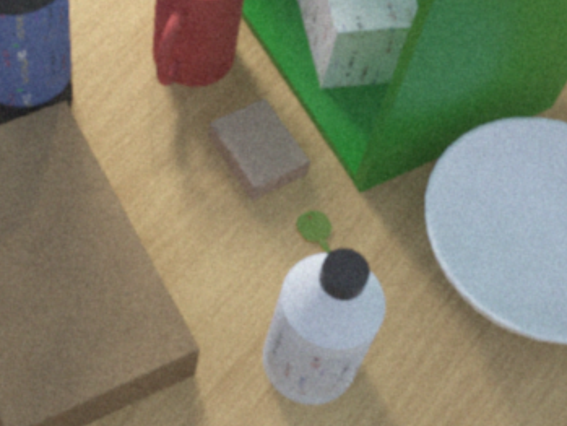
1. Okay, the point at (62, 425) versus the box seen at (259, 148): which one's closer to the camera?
The point at (62, 425)
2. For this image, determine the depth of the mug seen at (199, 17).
33.6 inches
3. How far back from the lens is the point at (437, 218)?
34.0 inches
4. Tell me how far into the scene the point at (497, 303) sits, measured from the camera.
34.1 inches
